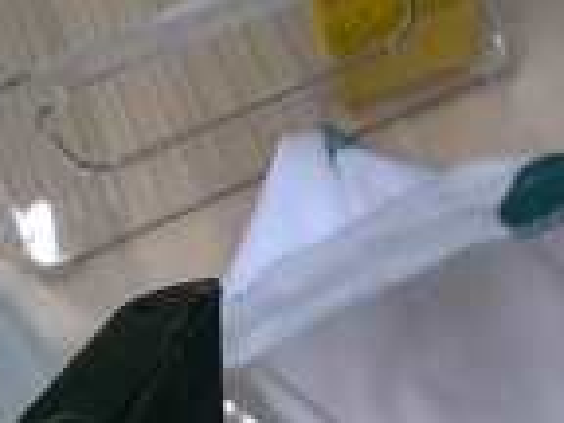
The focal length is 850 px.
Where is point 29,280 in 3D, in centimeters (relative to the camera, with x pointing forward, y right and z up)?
(24.4, -6.8, -1.9)

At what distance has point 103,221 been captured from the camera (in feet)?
0.75

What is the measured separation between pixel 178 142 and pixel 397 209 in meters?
0.06

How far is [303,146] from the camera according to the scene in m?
0.21

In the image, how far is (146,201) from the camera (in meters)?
0.23

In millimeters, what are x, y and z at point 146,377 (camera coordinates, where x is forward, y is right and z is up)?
(79, -12, -15)

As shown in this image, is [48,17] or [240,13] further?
[48,17]

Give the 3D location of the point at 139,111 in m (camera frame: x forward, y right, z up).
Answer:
(0.194, -0.030, 0.022)

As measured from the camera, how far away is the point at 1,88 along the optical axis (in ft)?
0.56

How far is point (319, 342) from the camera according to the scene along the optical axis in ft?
0.64

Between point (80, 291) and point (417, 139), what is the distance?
0.333 feet

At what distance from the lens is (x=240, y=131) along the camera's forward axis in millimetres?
217

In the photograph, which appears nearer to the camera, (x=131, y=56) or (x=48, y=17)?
(x=131, y=56)

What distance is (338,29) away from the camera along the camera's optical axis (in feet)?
0.64

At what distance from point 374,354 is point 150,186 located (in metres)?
0.07

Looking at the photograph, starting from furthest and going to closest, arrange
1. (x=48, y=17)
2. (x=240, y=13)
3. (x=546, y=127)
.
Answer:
1. (x=48, y=17)
2. (x=546, y=127)
3. (x=240, y=13)

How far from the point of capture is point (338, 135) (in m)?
0.21

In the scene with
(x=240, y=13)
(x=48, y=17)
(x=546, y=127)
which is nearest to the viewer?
(x=240, y=13)

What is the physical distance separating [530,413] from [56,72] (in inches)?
4.75

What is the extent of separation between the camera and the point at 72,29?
0.901 ft

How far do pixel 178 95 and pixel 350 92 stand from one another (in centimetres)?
4.9

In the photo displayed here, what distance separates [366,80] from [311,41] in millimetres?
28

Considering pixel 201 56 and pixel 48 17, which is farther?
pixel 48 17
